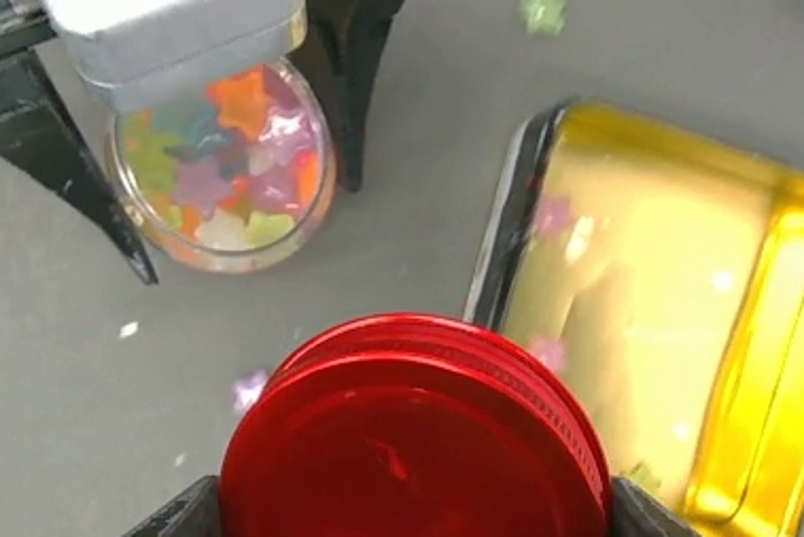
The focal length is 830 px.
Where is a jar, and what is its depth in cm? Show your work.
Position in the image: (219, 156)
Edges: (130, 209), (332, 144)
Span in pixels = √((332 − 130)² + (209 − 144)²) = 212 px
Actual span ≈ 6.6 cm
Distance = focal length × actual span / span in pixels = 830 × 6.6 / 212 = 25.8 cm
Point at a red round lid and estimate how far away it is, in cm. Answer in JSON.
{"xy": [416, 501], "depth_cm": 13.0}
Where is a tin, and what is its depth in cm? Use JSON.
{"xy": [696, 315], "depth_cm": 41.1}
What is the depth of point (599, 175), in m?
0.39
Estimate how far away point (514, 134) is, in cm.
37.9
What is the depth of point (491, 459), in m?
0.13
